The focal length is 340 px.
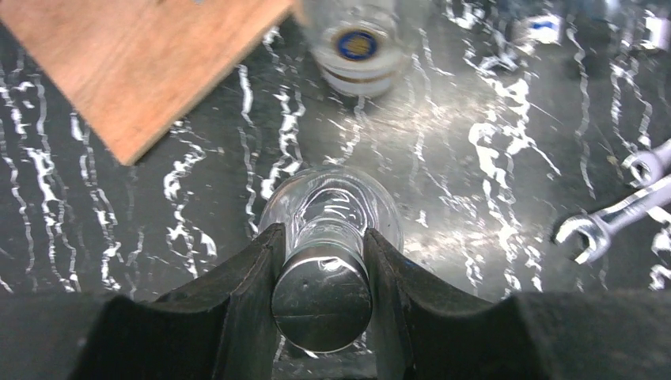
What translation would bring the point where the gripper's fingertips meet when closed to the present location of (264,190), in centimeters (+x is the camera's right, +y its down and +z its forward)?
(-6.5, -2.1, 20.7)

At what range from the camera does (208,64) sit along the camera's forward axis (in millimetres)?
340

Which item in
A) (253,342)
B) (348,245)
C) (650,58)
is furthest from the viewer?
(650,58)

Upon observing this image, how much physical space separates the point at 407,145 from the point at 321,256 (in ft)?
0.826

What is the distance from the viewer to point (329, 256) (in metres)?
0.108

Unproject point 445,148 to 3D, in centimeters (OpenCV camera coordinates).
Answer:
(11.3, -4.4, 33.4)

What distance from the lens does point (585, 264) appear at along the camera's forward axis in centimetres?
32.7

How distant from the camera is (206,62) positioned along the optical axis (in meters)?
0.341

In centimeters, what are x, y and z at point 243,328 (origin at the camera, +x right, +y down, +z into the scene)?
(-1.8, 2.9, 7.2)

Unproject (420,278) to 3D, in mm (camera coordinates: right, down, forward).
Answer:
(24, 22, 90)

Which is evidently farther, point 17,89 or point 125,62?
point 17,89

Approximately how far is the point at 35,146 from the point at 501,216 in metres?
0.508

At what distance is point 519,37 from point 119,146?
0.391 m

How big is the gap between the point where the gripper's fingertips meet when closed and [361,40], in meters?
0.118

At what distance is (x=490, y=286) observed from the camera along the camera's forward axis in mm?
339

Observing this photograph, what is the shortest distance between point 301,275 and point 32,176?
43.2 cm

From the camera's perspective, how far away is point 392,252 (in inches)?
4.32

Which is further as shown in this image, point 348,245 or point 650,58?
point 650,58

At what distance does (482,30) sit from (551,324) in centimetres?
35.9

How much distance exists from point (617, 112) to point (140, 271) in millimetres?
511

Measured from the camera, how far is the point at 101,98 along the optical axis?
35.5 cm

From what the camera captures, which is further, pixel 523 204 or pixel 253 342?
pixel 523 204

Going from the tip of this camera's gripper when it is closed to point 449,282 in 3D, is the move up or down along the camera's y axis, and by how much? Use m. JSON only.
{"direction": "down", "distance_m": 0.072}

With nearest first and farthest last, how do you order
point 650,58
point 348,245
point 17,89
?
1. point 348,245
2. point 650,58
3. point 17,89

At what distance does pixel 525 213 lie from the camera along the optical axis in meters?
0.330

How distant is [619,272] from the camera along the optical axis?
324mm

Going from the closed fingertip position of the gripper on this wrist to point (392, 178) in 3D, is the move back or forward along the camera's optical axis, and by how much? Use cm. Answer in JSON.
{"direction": "forward", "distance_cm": 19.2}
